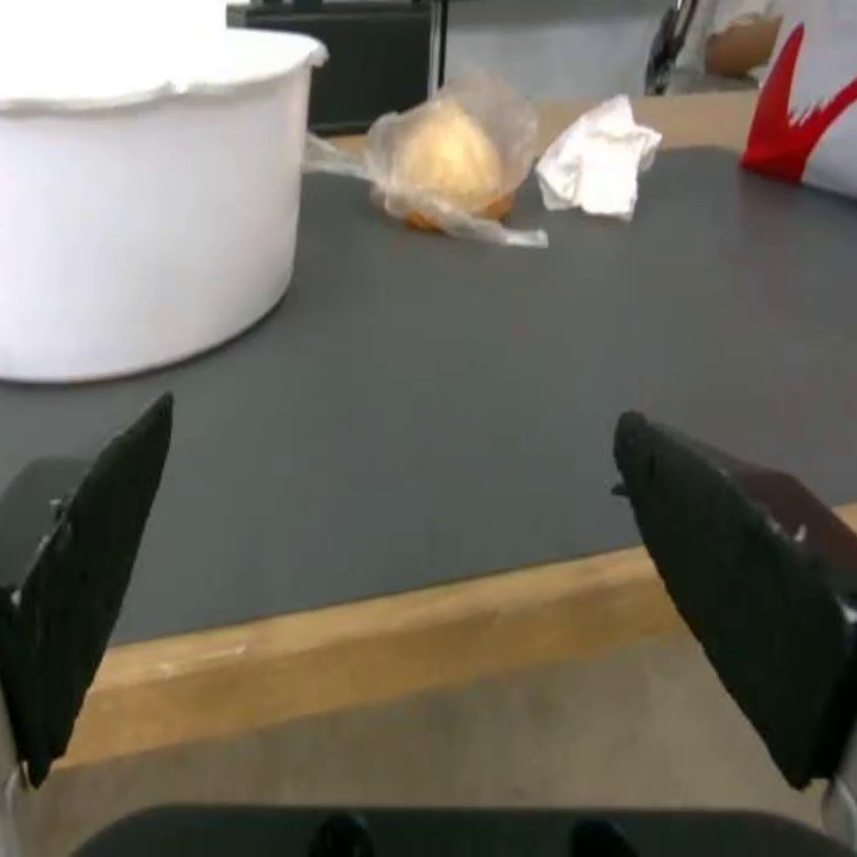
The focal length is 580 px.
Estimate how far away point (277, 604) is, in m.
0.165
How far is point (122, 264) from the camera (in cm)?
22.0
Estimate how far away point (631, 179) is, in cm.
39.6
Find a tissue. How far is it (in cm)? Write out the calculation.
Location: (587, 170)
Edge pixels: (555, 141), (640, 172)
Size in pixels = sqrt((640 - 555)^2 + (172 - 141)^2) = 90 px
Actual size ≈ 6.1 cm
Depth = focal length * actual size / size in pixels = 580 * 6.1 / 90 = 39.3 cm
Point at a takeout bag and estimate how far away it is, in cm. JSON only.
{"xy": [837, 105], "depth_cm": 40.5}
